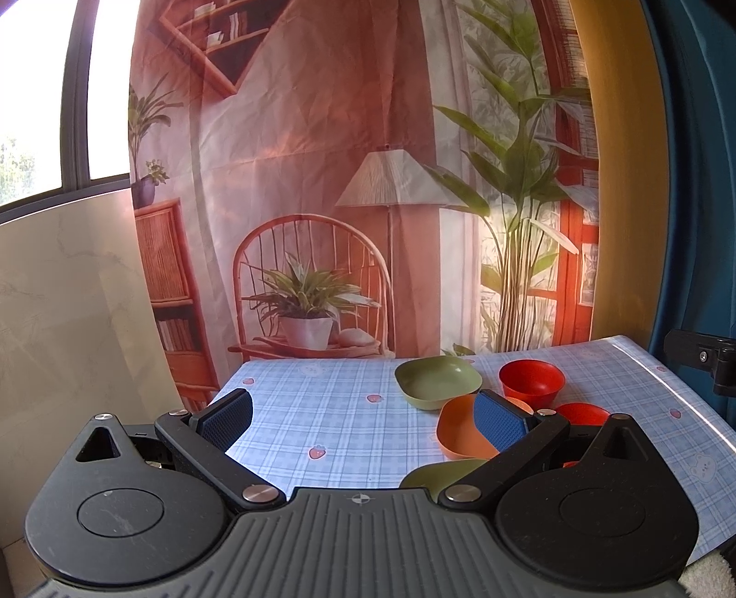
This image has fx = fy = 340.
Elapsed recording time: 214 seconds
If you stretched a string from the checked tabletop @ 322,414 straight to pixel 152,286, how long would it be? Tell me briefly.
68.9 centimeters

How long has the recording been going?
The recording has been going for 214 seconds.

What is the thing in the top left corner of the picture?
It is a window with a dark frame and bright light coming through.

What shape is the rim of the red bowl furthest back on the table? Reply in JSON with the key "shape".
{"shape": "round"}

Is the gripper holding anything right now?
No, the gripper's jaws are open and nothing is held between them.

